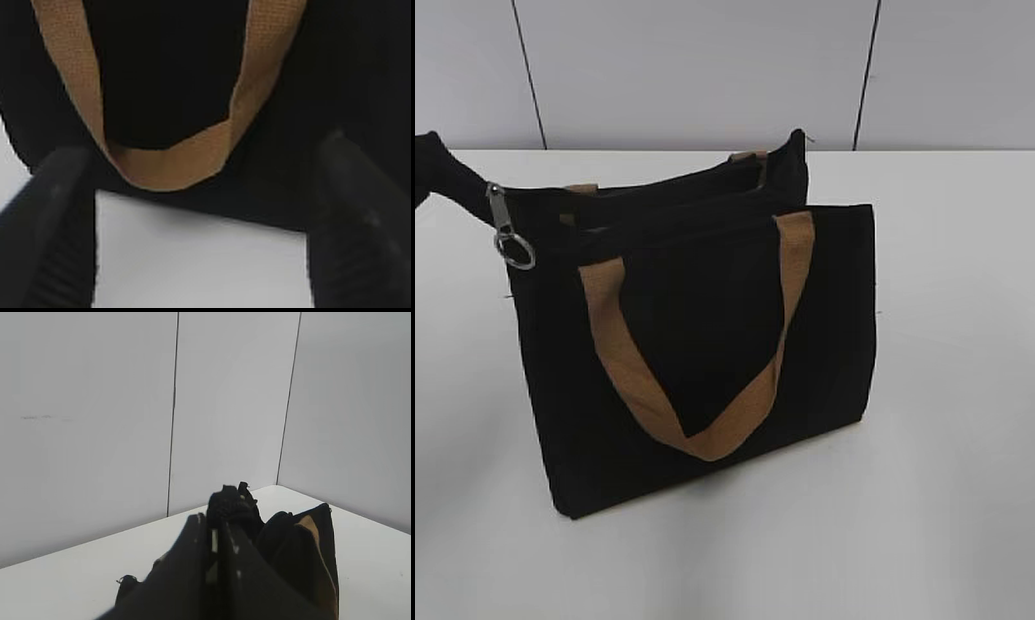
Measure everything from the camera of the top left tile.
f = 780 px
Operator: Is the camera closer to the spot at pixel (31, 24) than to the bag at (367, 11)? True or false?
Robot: False
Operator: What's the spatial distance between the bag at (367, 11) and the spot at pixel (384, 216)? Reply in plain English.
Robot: Best guess: 25.8 cm.
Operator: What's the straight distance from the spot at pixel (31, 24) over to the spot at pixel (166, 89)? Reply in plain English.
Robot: About 8.0 cm, straight-line.
